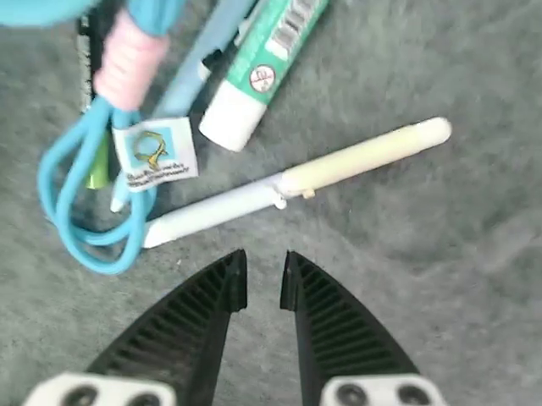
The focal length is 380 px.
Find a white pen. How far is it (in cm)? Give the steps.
Location: (297, 182)
Edge pixels: (144, 240), (451, 127)
Apparent size = sqrt((451 - 144)^2 + (240 - 127)^2) = 327 px
Real size: about 14.1 cm
Depth = focal length * real size / apparent size = 380 * 14.1 / 327 = 16.4 cm
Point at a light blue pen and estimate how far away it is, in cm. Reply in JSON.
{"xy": [212, 50], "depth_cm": 14.6}
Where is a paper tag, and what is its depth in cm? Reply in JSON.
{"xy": [152, 151], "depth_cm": 14.9}
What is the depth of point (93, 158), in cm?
15.2
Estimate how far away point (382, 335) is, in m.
0.093
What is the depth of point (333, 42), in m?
0.154
